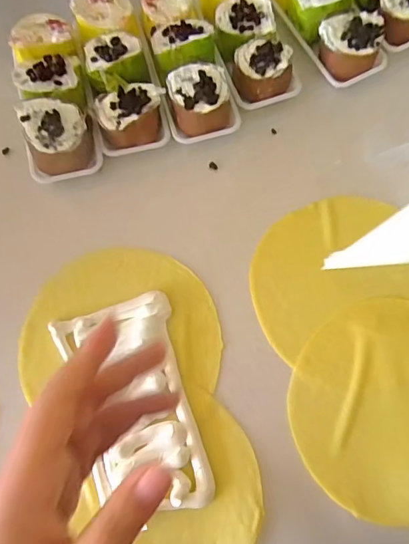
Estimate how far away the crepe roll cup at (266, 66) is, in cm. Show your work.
Edges: (260, 38), (260, 102)
Physical span ≈ 7.3 cm
Apparent span = 102 − 38 = 64 px
Focal length ≈ 460 px
Distance from the camera = focal length × physical span / apparent span = 460 × 7.3 / 64 = 52.5 cm
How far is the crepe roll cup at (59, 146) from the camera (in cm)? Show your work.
Edges: (49, 98), (70, 178)
Physical span ≈ 9.0 cm
Apparent span = √((70 − 49)² + (178 − 98)²) = 83 px
Distance from the camera = focal length × physical span / apparent span = 460 × 9.0 / 83 = 49.9 cm
